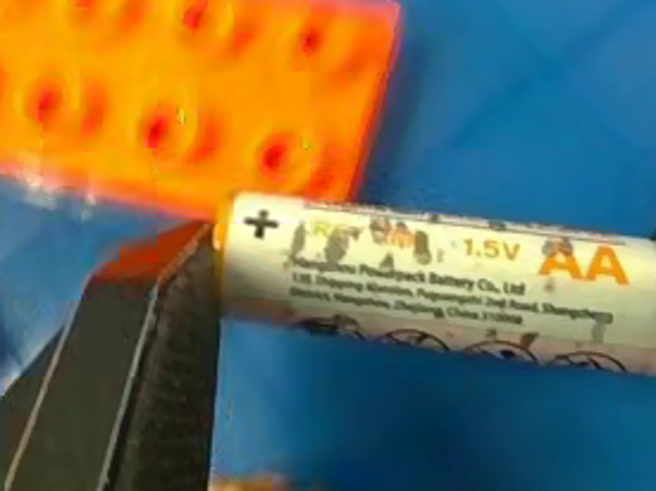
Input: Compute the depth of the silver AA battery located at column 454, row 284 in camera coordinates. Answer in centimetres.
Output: 9.6
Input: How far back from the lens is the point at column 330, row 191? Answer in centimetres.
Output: 11.8
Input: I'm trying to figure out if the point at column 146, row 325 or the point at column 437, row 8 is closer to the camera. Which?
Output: point at column 146, row 325
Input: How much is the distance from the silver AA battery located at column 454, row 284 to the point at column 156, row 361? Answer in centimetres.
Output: 3.5
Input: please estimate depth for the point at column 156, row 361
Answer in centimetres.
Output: 7.4
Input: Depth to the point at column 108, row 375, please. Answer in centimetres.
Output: 7.1
